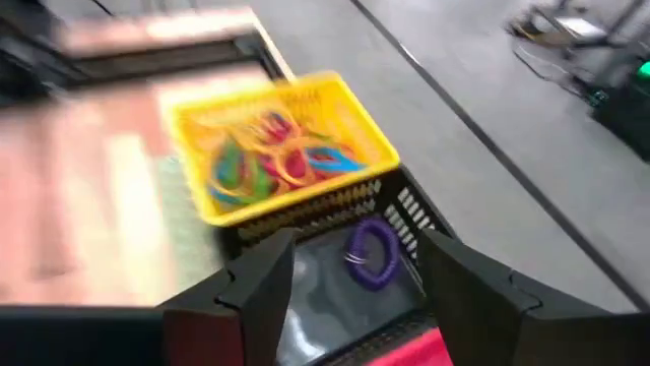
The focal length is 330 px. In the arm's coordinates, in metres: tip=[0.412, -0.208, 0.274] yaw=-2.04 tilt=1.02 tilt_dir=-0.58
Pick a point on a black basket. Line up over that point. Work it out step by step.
Black basket: at (406, 207)
Spot straight below the gripper: (303, 342)
Offset right in the picture ≈ 0.075 m
Offset up in the picture ≈ 0.094 m
Picture right, in the arm's axes = (cos(yaw), sin(yaw)) = (cos(-2.04), sin(-2.04)) = (-0.452, -0.892)
Picture up, in the arm's axes = (-sin(yaw), cos(yaw)) = (0.892, -0.452)
Move = offset right × picture right + offset up × picture up = 0.075 × (-0.452, -0.892) + 0.094 × (0.892, -0.452) = (0.050, -0.109) m
Target = tip + move = (0.412, -0.208) + (0.050, -0.109) = (0.462, -0.317) m
Distance to move = √(0.050² + (-0.109)²) = 0.120 m
Already lined up (within 0.02 m)? 0.120 ≥ 0.02, so no
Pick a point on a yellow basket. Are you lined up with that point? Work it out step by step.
Yellow basket: at (295, 166)
Spot straight below the gripper: (303, 342)
Offset right in the picture ≈ -0.017 m
Offset up in the picture ≈ 0.115 m
Picture right, in the arm's axes = (cos(yaw), sin(yaw)) = (cos(-2.04), sin(-2.04)) = (-0.452, -0.892)
Picture up, in the arm's axes = (-sin(yaw), cos(yaw)) = (0.892, -0.452)
Move = offset right × picture right + offset up × picture up = -0.017 × (-0.452, -0.892) + 0.115 × (0.892, -0.452) = (0.110, -0.037) m
Target = tip + move = (0.412, -0.208) + (0.110, -0.037) = (0.522, -0.245) m
Distance to move = √(0.110² + (-0.037)²) = 0.116 m
Lined up (within 0.02 m)? 0.116 ≥ 0.02, so no
